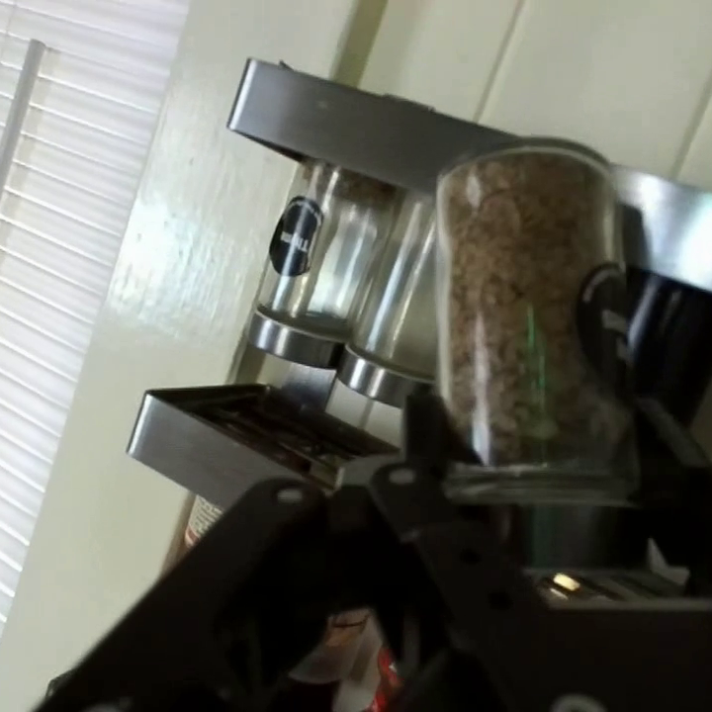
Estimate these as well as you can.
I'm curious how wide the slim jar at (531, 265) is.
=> 4.1 cm
